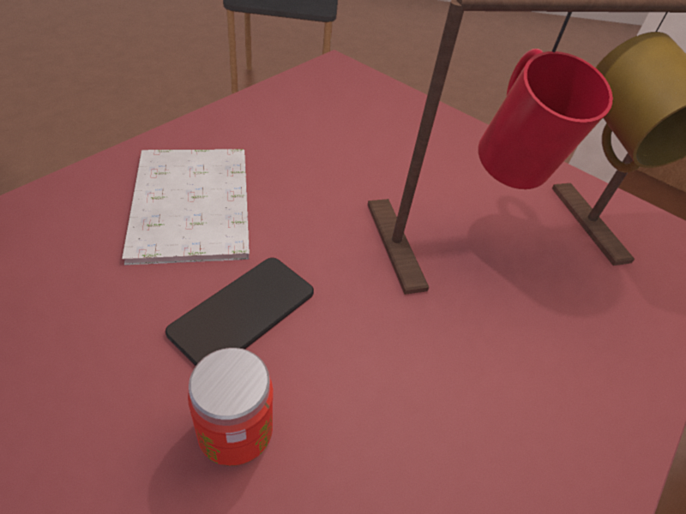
| depth reading for the book near (189,207) (inches) | 25.3 |
| which nearer the phone near (240,311) or the point at (188,177) | phone near (240,311) |
| the phone near (240,311) / the book near (189,207) distance (inches) | 7.0 |
| range to the point at (605,251) (inches) | 26.6 |
| the mug near (646,101) z distance from camera (inches) | 18.7 |
| farthest of the point at (616,98) and the point at (545,304) | point at (545,304) |
| distance from the point at (605,251) to the mug near (646,101) (inches) | 10.0 |
